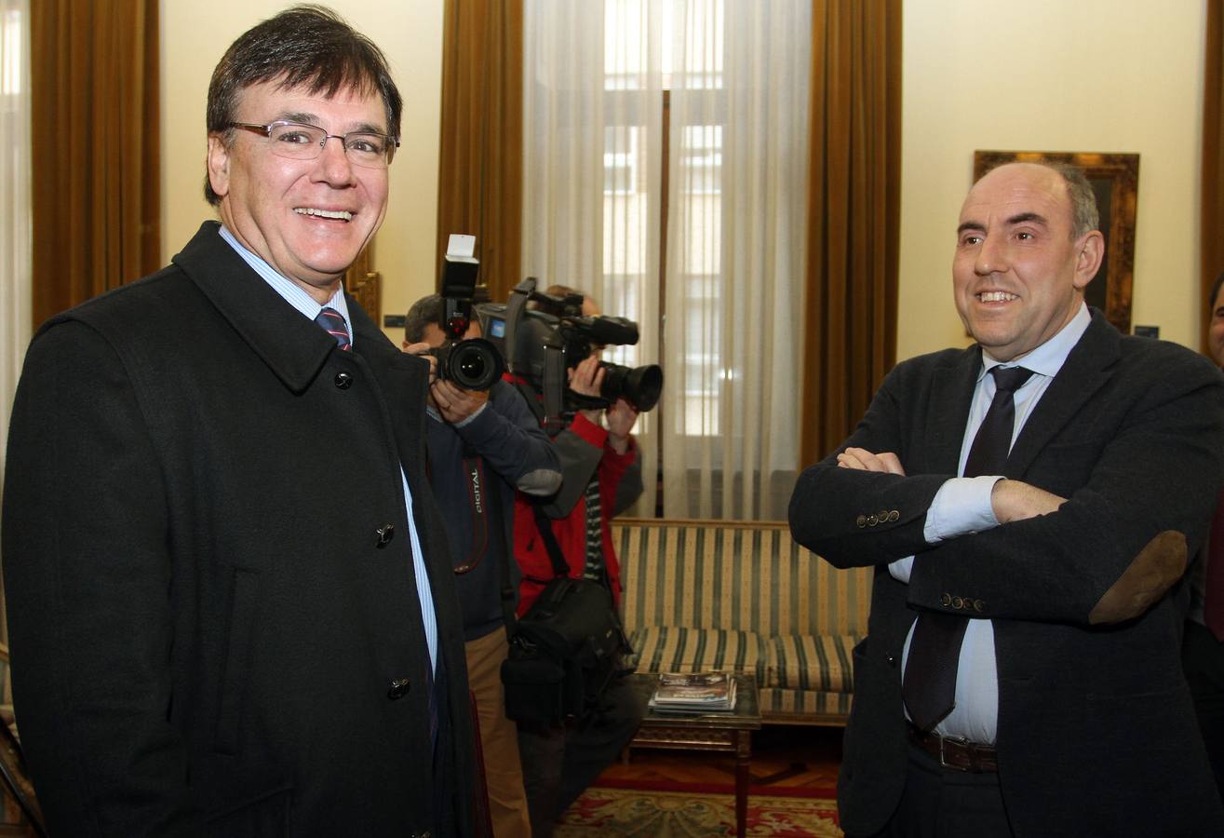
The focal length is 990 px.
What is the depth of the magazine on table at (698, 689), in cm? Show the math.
Opposite edges: (652, 692), (737, 692)
Actual size ≈ 27.8 cm
Size in the image = 737 - 652 = 85 px
Distance from the camera = focal length * actual size / size in the image = 990 * 27.8 / 85 = 323.8 cm
